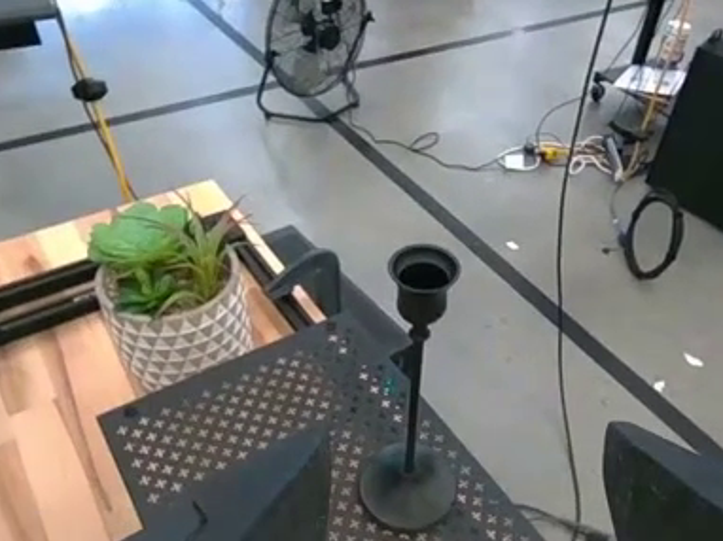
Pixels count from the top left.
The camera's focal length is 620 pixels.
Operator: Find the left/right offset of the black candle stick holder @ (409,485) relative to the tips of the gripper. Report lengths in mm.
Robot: left 15 mm
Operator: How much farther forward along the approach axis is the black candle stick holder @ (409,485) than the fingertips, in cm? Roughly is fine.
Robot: 26 cm
